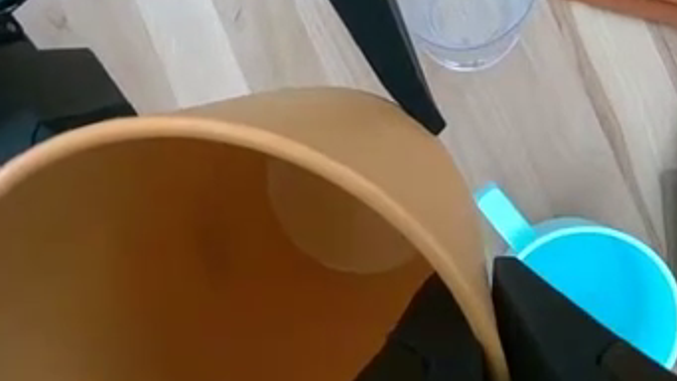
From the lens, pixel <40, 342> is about 10.9 cm away.
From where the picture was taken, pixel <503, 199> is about 36.9 cm away.
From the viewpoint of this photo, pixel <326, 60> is 40.3 cm away.
